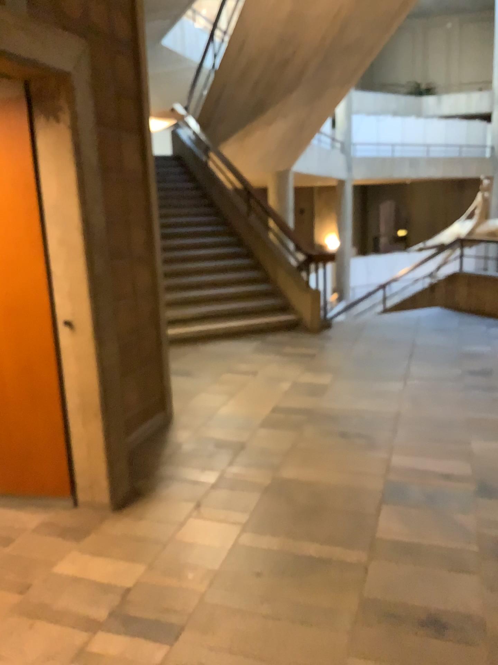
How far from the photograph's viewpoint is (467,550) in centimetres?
243

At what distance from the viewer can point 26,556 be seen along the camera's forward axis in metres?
2.54

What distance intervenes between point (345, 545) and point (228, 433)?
1.40 m

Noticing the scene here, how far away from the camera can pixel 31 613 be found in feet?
7.13

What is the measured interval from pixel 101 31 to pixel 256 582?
2.88 meters

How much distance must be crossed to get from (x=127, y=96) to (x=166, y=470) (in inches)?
89.2

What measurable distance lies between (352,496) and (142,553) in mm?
1096

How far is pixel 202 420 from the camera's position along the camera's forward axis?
401 centimetres

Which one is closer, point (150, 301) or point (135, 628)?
point (135, 628)

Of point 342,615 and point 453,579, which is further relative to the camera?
point 453,579

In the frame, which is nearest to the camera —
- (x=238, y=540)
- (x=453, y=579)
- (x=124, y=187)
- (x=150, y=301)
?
(x=453, y=579)

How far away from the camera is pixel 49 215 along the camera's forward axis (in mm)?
2607

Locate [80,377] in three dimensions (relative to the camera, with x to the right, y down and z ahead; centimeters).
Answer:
(-82, 25, 276)

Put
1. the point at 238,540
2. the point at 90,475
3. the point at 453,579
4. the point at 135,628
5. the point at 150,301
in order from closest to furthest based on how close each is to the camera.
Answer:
the point at 135,628 → the point at 453,579 → the point at 238,540 → the point at 90,475 → the point at 150,301

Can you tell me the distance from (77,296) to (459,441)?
242cm

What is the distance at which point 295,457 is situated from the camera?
11.1 ft

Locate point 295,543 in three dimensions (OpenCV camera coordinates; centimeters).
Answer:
(22, 98, 254)

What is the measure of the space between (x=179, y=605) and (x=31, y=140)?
6.79 feet

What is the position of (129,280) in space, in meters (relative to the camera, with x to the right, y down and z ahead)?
(-0.76, -0.29, 3.62)

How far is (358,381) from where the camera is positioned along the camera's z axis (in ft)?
15.4

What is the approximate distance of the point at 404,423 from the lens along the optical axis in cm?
379

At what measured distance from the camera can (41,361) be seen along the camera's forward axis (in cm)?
279
